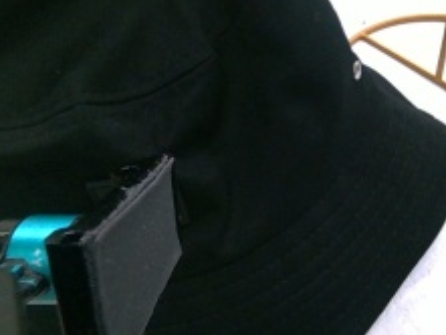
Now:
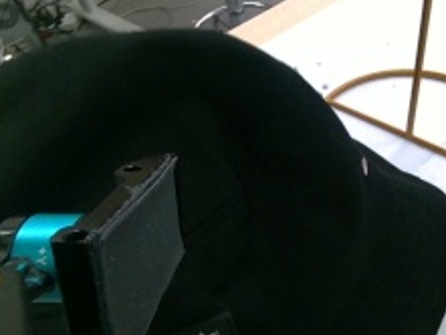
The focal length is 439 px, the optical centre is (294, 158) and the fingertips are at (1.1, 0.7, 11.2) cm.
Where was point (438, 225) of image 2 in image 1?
[437, 159]
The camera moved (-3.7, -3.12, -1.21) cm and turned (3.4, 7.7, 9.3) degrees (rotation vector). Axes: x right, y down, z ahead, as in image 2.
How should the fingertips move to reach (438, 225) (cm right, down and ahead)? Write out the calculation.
In image 1: (437, 159)
Lens distortion: small
Corrected for the turn = (437, 159) rotated by (-3.4, -7.7, -9.3) degrees = (375, 167)
Disparity in x = 375 - 438 = -63 px
Pixels from centre = 375 - 294 = 81 px
Depth = (focal length × move right - pixels from centre × move ahead) / disparity = (439 × (-3.7) - 81 × (-1.21)) / (-63) = (-1624.3 - (-98.01)) / (-63) = -1526.29 / (-63) = 24.2 cm
Right of the camera = (x - centre x) × depth / focal length = (438 - 294) × 24.2 / 439 = 7.9 cm
Down from the camera = (y - centre y) × depth / focal length = (225 - 158) × 24.2 / 439 = 3.7 cm
From the fingertips = (right, down, depth) - fingertips = (7.9, 3.7, 24.2) - (1.1, 0.7, 11.2) = (6.8, 3.0, 13.0) cm
Between the fingers? no
